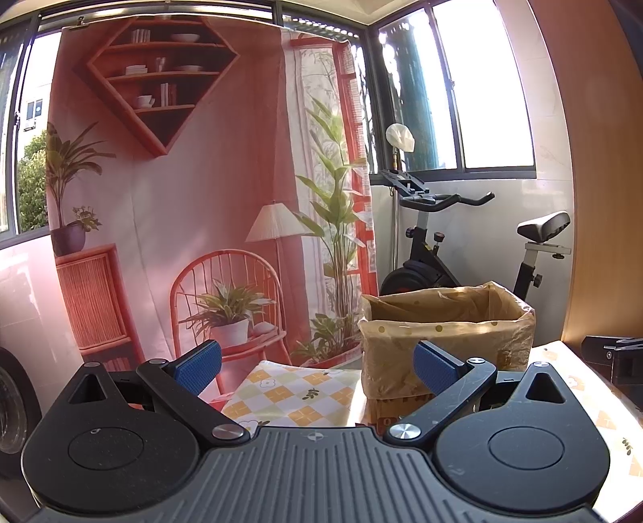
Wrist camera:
Please give distance of the spot at (439, 154) from the spot at (95, 218). Use cm. -> 178.2 cm.
Along the viewing direction, how far away is the spot at (487, 100) (cm)? -> 125.2 cm.
Please estimate how far the spot at (487, 100) lies from the spot at (309, 89). Use cm. -> 101.7 cm.
